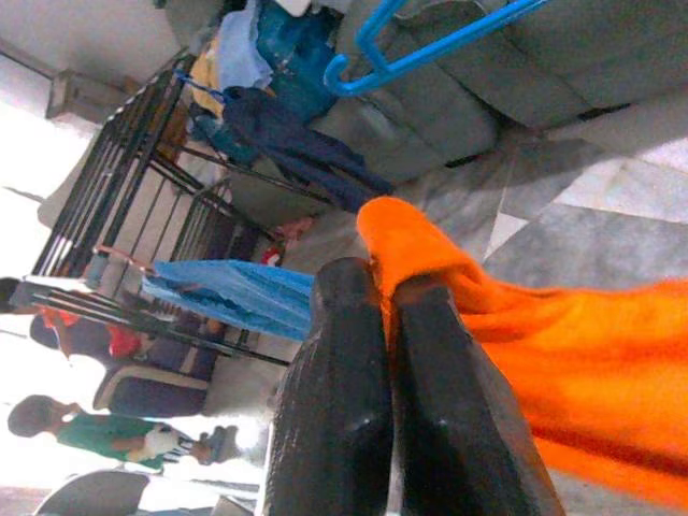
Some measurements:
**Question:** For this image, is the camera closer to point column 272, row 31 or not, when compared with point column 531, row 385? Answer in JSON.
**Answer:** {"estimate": false}

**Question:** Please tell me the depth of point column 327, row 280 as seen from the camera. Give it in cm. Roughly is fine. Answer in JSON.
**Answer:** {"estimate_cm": 8}

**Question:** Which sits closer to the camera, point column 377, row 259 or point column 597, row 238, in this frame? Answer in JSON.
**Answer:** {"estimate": "point column 377, row 259"}

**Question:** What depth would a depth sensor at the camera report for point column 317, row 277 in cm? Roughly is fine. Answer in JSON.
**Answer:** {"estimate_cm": 9}

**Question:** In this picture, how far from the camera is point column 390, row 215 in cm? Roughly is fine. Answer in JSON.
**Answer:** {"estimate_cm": 10}

